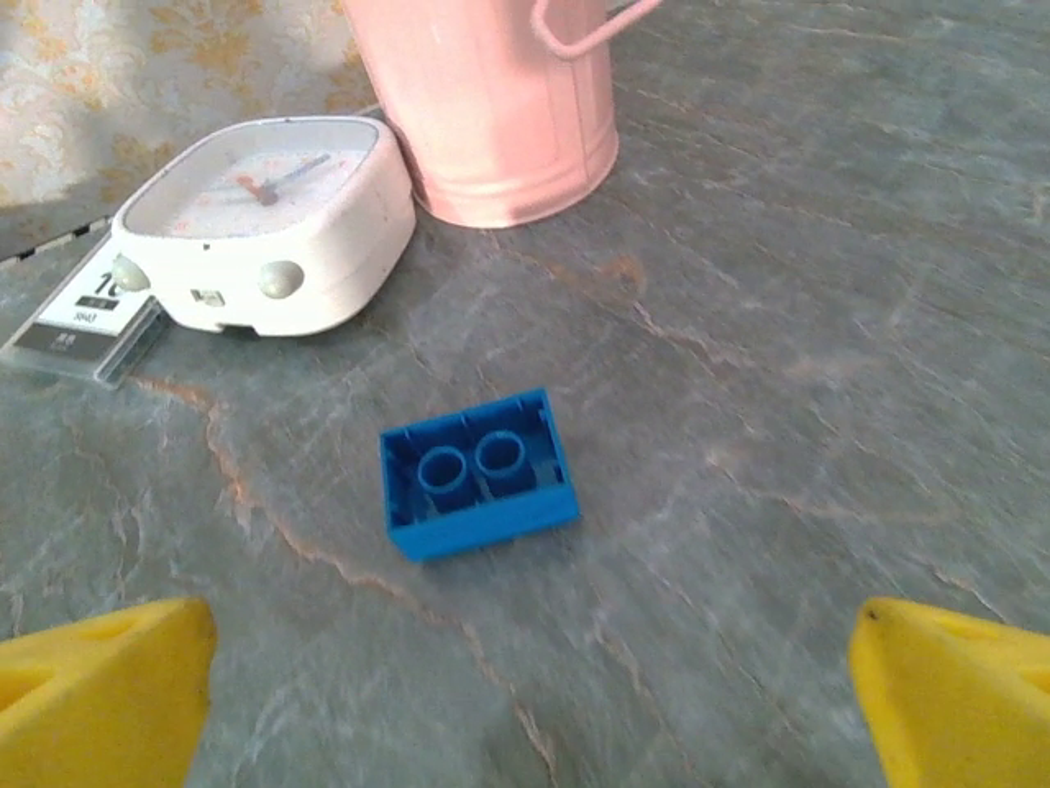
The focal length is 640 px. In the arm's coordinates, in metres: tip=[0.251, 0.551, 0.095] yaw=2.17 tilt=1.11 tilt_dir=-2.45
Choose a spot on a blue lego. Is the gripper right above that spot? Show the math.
Blue lego: pixel (476, 476)
Going straight down, the gripper lands at: (588, 719)
Gap right in the picture ~ -0.026 m
Gap up in the picture ~ 0.059 m
Picture right, in the arm's axes = (cos(yaw), sin(yaw)) = (cos(2.17), sin(2.17)) = (-0.564, 0.826)
Picture up, in the arm's axes = (-sin(yaw), cos(yaw)) = (-0.826, -0.564)
Move = gap right * picture right + gap up * picture up = -0.026 * (-0.564, 0.826) + 0.059 * (-0.826, -0.564) = (-0.034, -0.055) m
New position = tip + move = (0.251, 0.551) + (-0.034, -0.055) = (0.217, 0.496) m
Length of the move = sqrt((-0.034)**2 + (-0.055)**2) = 0.065 m
Lined up (within 0.02 m)? 0.065 >= 0.02, so no
